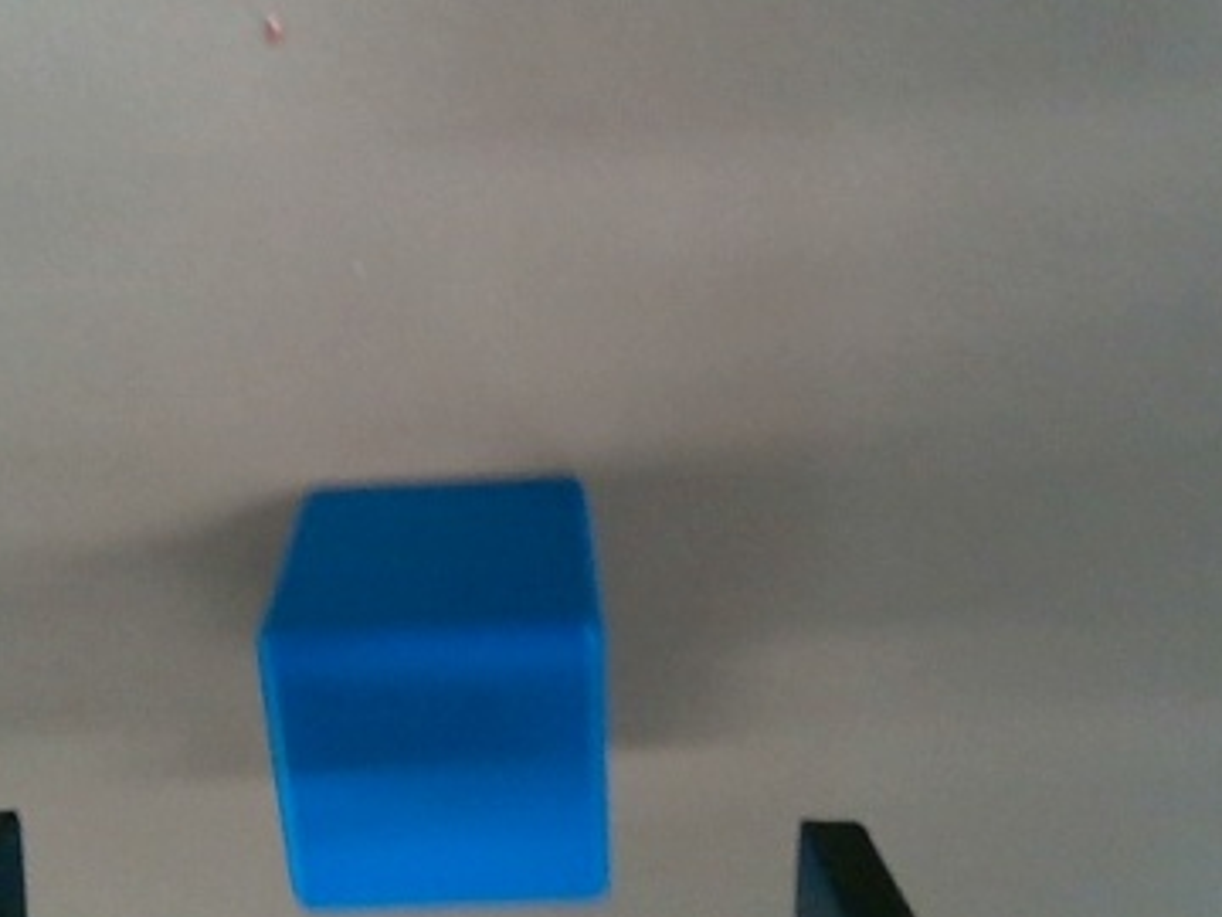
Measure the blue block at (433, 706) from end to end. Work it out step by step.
Physical size: about 6.7 cm
Opposite edges: (424, 483), (442, 901)
Size in pixels = sqrt((442 - 424)^2 + (901 - 483)^2) = 418 px
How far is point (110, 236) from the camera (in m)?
0.212
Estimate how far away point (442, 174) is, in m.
0.209
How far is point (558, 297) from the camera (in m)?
0.216
